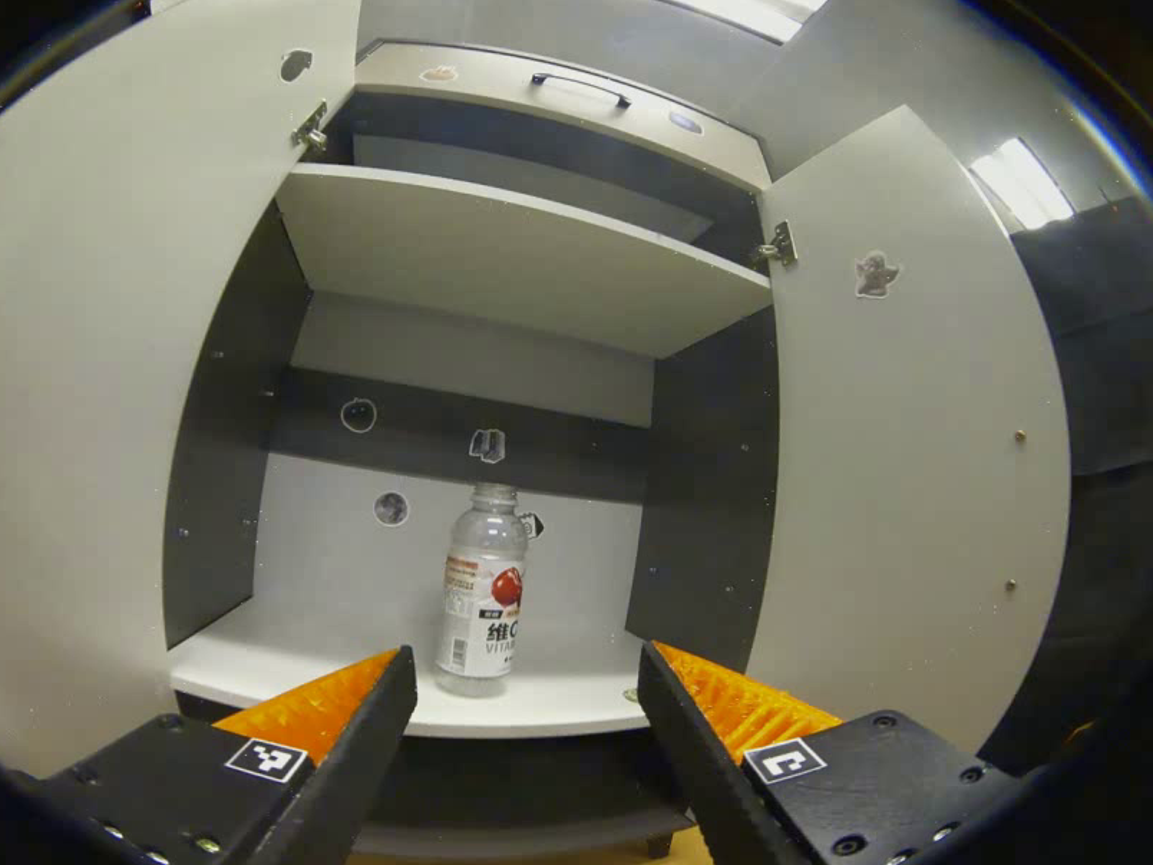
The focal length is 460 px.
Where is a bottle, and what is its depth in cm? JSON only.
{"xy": [485, 588], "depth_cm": 32.3}
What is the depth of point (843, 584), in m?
0.264
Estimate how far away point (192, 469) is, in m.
0.281
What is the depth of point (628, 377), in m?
0.618
